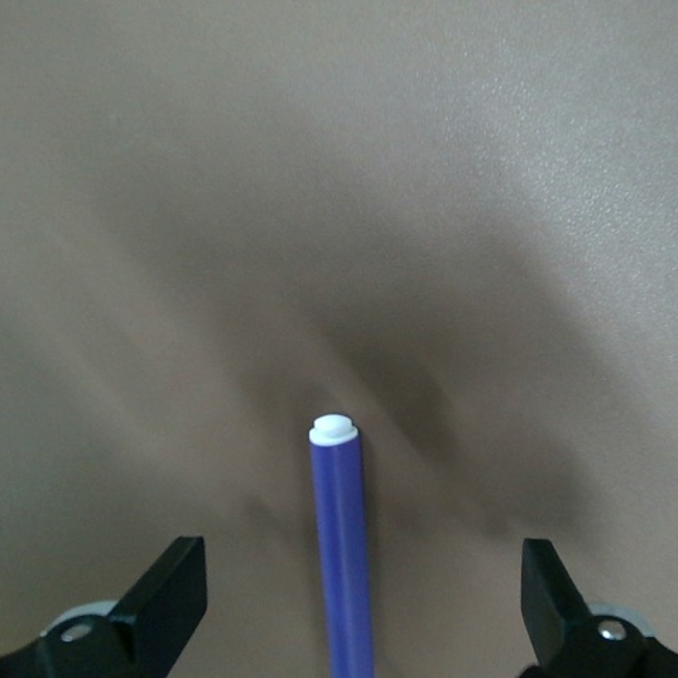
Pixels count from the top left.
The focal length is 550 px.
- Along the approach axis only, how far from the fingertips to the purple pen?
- ~0.6 inches
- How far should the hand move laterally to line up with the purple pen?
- left: 0.4 inches
